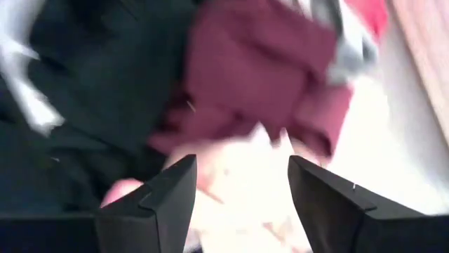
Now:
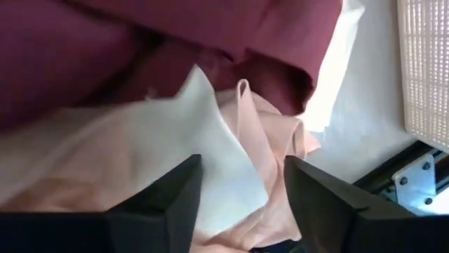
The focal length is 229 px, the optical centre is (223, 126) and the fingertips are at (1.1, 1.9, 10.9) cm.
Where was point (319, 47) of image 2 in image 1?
[337, 118]
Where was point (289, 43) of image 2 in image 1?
[317, 113]
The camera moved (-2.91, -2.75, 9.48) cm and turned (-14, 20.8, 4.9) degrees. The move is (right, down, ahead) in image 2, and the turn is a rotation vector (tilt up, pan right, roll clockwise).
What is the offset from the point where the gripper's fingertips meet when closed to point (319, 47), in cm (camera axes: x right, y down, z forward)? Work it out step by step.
Match in image 1: (337, 118)
Lens distortion: small
With the camera's turn undone = (337, 118) rotated by (14, -20.8, -4.9) degrees = (245, 58)
Disparity in x = 245 - 319 = -74 px
Pixels from centre = 245 - 223 = 22 px
Depth = (focal length × move right - pixels from centre × move ahead) / disparity = (229 × (-2.91) - 22 × 9.48) / (-74) = (-666.39 - 208.56) / (-74) = -874.95 / (-74) = 11.8 cm
Right of the camera = (x - centre x) × depth / focal length = (319 - 223) × 11.8 / 229 = 4.9 cm
Down from the camera = (y - centre y) × depth / focal length = (47 - 126) × 11.8 / 229 = -4.1 cm
Offset = (right, down, depth) - fingertips = (4.9, -4.1, 11.8) - (1.1, 1.9, 10.9) = (3.8, -6.0, 0.9) cm
Between the fingers? no
